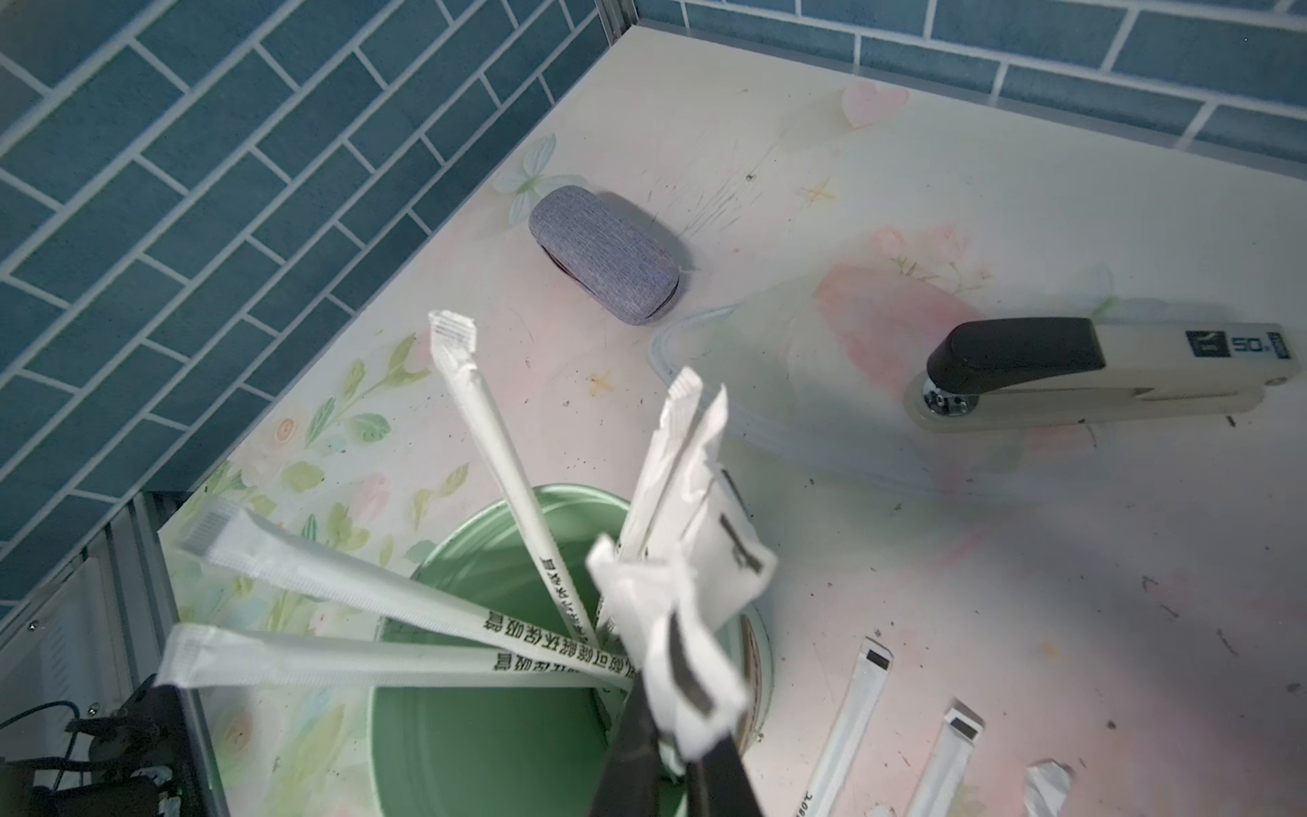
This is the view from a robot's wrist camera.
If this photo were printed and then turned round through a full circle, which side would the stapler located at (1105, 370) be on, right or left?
Right
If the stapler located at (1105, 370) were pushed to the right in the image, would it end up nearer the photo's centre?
No
